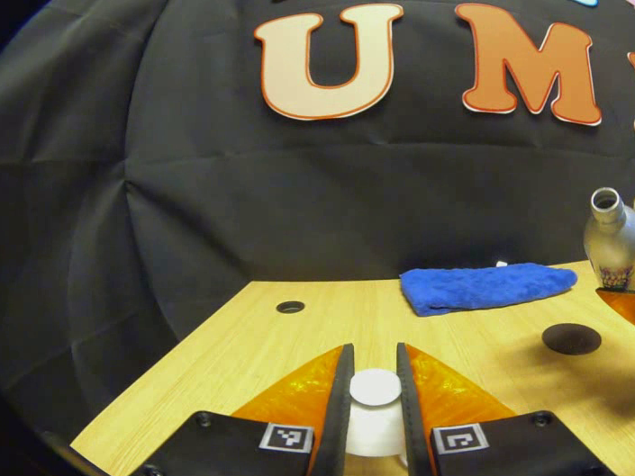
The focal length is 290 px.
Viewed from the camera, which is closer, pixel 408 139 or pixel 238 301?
pixel 408 139

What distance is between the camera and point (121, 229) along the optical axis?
54.9 cm

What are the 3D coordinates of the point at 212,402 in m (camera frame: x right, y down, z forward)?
(-0.137, 0.220, 0.277)

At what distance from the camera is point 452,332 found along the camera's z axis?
384mm

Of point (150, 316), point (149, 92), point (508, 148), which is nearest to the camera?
point (508, 148)

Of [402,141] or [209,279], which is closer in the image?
[402,141]

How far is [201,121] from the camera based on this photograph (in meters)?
0.572

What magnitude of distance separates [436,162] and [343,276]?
1.163ft

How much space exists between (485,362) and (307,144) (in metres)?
0.544

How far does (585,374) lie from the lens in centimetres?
18.8

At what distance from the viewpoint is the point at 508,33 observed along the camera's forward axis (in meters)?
0.344

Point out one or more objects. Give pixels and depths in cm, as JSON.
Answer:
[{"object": "white teacup lid", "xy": [376, 387], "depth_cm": 10.4}, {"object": "round black coaster", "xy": [571, 338], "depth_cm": 26.2}, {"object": "folded blue towel", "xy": [485, 286], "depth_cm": 46.3}]

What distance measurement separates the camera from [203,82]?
545 mm

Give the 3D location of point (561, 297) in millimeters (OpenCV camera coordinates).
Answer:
(441, 133, 381)

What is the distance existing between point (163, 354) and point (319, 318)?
0.485 metres

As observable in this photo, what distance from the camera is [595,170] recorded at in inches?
15.82

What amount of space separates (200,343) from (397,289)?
1.343 feet

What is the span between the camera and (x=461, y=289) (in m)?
0.463
